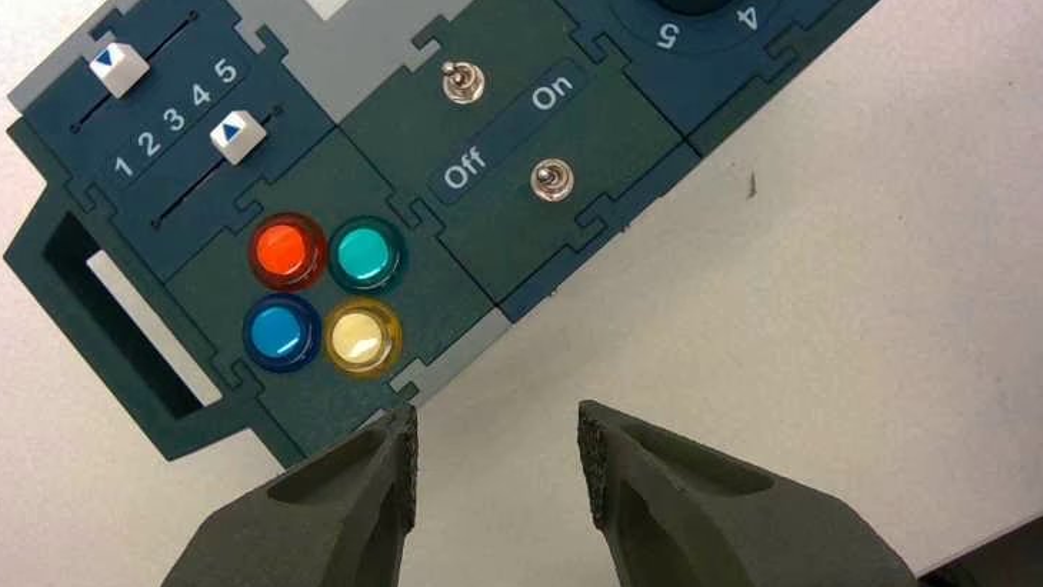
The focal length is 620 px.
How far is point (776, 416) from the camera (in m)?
0.322
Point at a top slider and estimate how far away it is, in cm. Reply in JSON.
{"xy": [117, 69], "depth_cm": 24.7}
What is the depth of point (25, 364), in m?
0.356
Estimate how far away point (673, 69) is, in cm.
24.4
